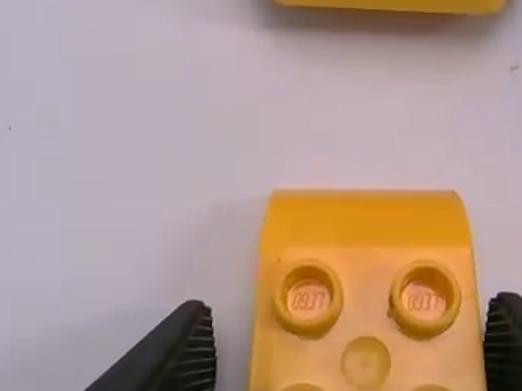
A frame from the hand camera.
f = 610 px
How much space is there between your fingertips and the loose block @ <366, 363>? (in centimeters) 1.5
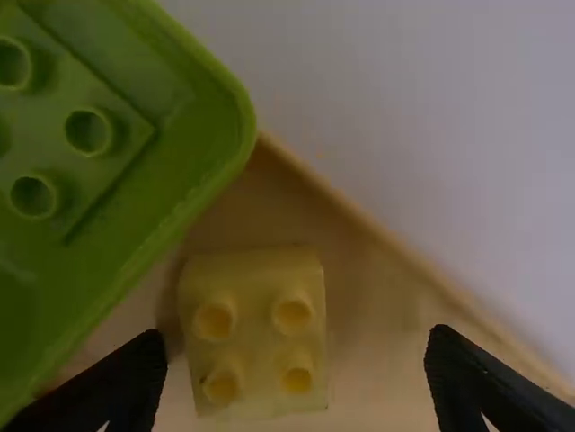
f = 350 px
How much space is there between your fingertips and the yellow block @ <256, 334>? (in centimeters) 1.9
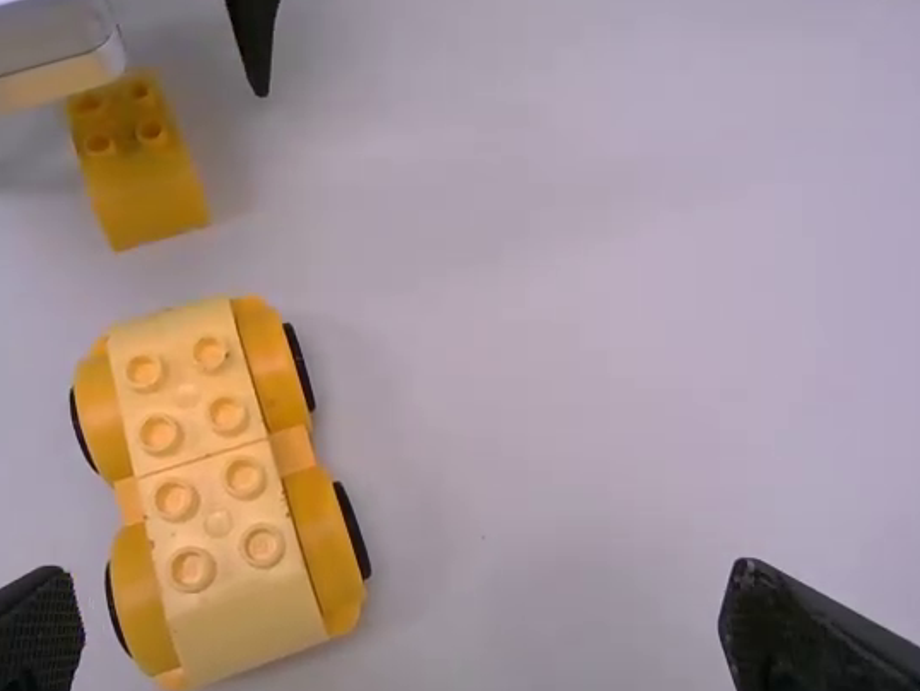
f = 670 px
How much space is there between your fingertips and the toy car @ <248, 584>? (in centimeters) 6.4
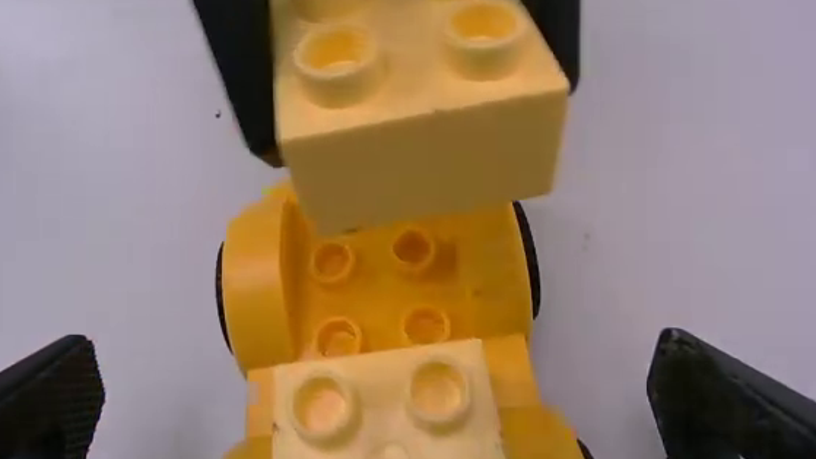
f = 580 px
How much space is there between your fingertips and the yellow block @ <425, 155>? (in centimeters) 4.6
